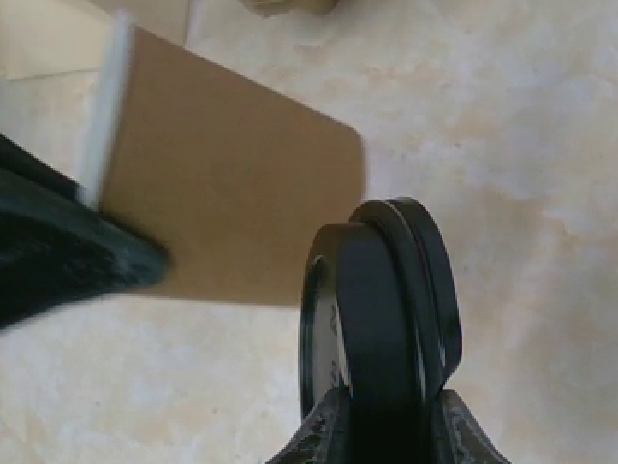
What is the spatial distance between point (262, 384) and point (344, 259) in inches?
9.43

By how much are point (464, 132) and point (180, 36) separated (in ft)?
0.646

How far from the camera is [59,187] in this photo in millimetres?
197

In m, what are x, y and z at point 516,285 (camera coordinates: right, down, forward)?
(0.092, 0.023, 0.321)

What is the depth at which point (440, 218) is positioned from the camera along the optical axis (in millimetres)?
348

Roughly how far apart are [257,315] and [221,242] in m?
0.173

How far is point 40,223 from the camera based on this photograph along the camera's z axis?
188 millimetres

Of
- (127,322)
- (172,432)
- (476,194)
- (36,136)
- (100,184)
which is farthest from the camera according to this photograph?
(36,136)

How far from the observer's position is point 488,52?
0.356 m

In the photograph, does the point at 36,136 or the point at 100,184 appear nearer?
the point at 100,184

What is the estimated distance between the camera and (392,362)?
0.137m

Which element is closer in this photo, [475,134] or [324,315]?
[324,315]

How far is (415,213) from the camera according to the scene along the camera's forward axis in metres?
0.160

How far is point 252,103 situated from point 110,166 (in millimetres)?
50

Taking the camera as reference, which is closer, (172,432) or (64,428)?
(172,432)

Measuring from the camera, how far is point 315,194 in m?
0.236

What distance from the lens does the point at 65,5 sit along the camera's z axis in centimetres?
43.3

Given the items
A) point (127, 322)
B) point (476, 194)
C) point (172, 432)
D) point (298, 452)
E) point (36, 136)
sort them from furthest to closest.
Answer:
1. point (36, 136)
2. point (127, 322)
3. point (172, 432)
4. point (476, 194)
5. point (298, 452)

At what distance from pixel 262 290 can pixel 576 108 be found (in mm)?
176

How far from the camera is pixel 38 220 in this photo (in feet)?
0.616

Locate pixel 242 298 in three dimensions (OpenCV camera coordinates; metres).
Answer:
(-0.021, 0.022, 0.242)

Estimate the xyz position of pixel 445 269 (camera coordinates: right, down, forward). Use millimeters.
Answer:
(28, 8, 147)

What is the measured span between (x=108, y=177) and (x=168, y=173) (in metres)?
0.016
